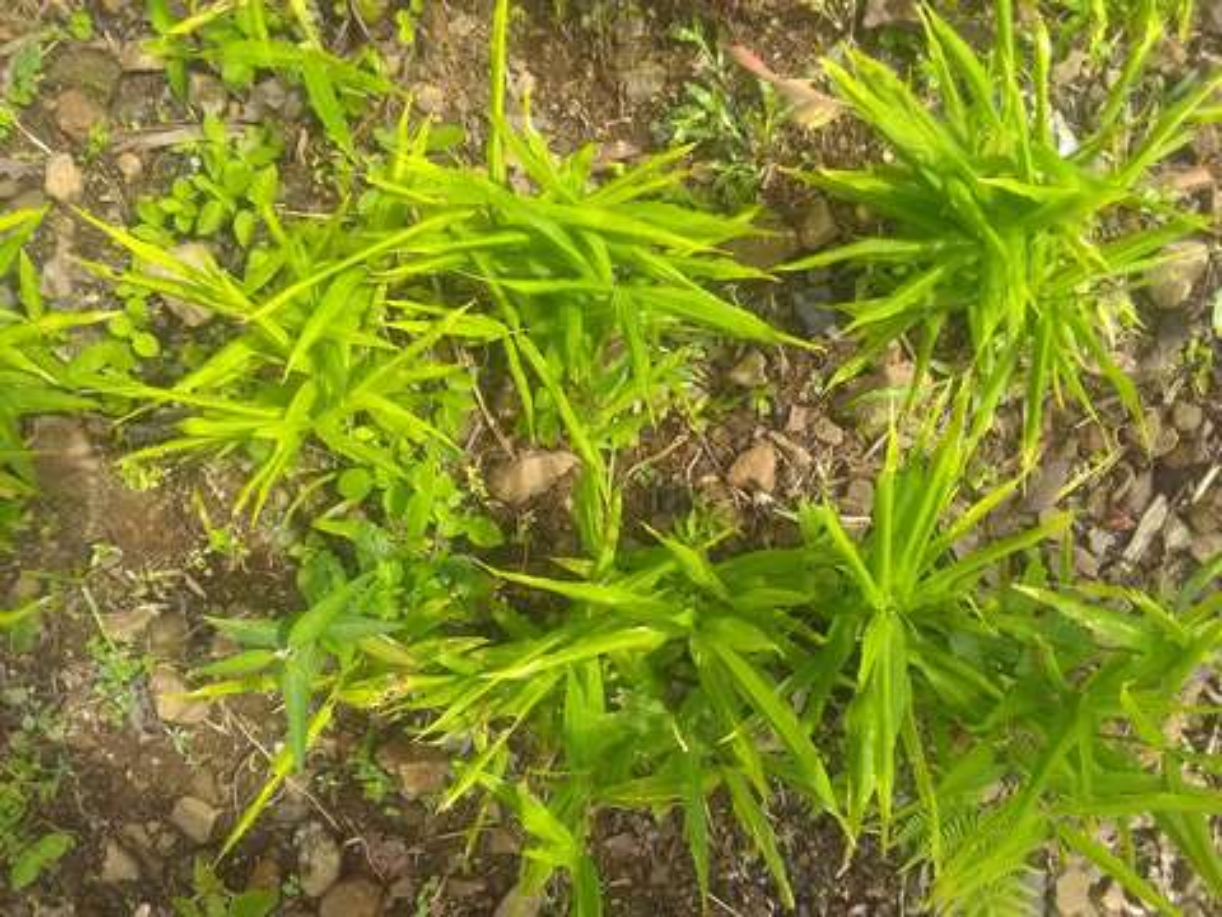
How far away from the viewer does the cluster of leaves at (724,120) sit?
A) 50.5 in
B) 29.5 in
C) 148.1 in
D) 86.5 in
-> A
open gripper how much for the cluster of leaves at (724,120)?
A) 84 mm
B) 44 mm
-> A
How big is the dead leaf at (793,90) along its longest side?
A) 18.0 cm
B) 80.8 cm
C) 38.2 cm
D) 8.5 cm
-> D
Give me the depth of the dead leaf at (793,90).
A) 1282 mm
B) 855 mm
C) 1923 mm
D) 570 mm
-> A
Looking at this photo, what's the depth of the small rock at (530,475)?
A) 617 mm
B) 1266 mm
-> B
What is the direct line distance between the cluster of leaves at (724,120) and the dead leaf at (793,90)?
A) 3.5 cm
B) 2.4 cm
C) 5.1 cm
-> C
